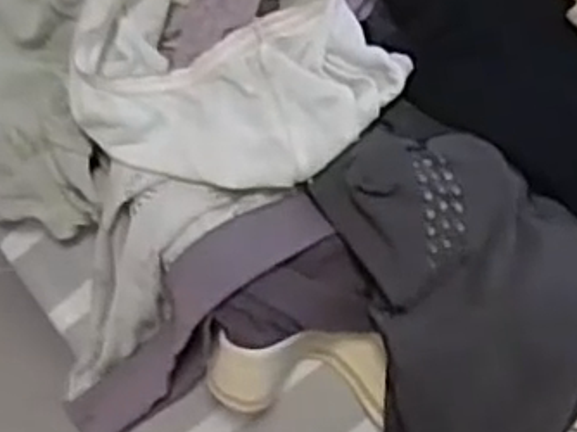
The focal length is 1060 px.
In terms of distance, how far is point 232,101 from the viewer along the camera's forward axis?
0.434m

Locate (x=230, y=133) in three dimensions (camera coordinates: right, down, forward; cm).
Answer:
(-2.3, -3.3, 43.2)

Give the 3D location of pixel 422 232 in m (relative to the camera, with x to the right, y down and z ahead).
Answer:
(0.053, 0.007, 0.418)

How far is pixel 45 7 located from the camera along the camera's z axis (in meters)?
0.491

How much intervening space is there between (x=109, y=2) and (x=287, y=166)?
10.1cm

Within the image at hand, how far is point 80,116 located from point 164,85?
38 millimetres

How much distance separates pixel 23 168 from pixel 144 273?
8.9 centimetres

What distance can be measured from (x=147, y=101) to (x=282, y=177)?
0.065m

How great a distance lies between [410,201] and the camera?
41.6cm

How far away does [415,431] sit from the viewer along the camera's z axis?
44.6cm

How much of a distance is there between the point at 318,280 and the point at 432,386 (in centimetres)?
6.6

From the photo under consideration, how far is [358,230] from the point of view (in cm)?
42.3

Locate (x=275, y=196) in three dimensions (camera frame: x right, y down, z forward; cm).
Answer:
(-0.5, -0.8, 44.0)

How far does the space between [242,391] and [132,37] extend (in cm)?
15.5

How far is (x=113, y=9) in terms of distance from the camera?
44.0 centimetres

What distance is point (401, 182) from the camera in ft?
1.362

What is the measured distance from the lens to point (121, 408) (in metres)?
0.507

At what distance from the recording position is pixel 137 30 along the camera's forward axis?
44.8 centimetres
